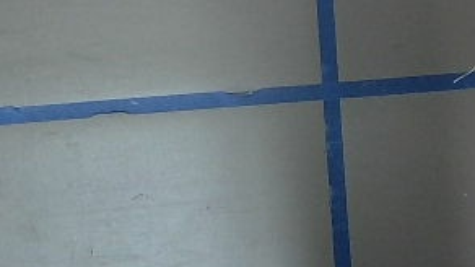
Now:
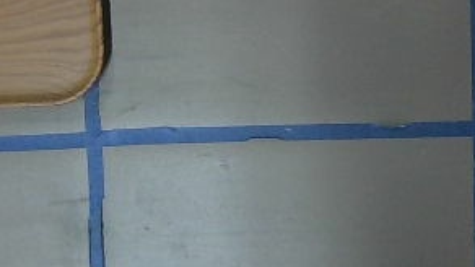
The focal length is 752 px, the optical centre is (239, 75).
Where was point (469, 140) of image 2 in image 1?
[319, 104]
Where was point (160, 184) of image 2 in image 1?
[5, 166]
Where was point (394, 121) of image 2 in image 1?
[242, 88]
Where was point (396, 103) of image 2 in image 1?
[243, 70]
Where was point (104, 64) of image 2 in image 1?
out of view
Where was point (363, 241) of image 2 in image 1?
[217, 214]
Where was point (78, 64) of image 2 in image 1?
out of view
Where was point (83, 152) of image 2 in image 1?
out of view
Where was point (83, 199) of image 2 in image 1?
out of view
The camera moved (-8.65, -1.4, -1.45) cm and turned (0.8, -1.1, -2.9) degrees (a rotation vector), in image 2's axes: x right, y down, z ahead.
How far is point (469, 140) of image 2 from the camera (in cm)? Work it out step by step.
In image 1: (319, 104)
Lens distortion: small
Without the rotation = (319, 104) rotated by (-0.8, 1.1, 2.9) degrees = (332, 119)
Disparity in x = 332 - 469 = -137 px
Pixels from centre = 332 - 239 = 93 px
Depth = (focal length * move right - pixels from centre * move ahead) / disparity = (752 * (-8.65) - 93 * (-1.45)) / (-137) = (-6504.8 - (-134.85)) / (-137) = -6369.95 / (-137) = 46.5 cm
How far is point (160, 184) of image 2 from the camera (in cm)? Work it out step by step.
In image 1: (5, 166)
Lens distortion: small
Without the rotation = (5, 166) rotated by (-0.8, 1.1, 2.9) degrees = (16, 165)
Disparity in x = 16 - 160 = -144 px
Pixels from centre = 16 - 239 = -223 px
Depth = (focal length * move right - pixels from centre * move ahead) / disparity = (752 * (-8.65) - (-223) * (-1.45)) / (-144) = (-6504.8 - 323.35) / (-144) = -6828.15 / (-144) = 47.4 cm
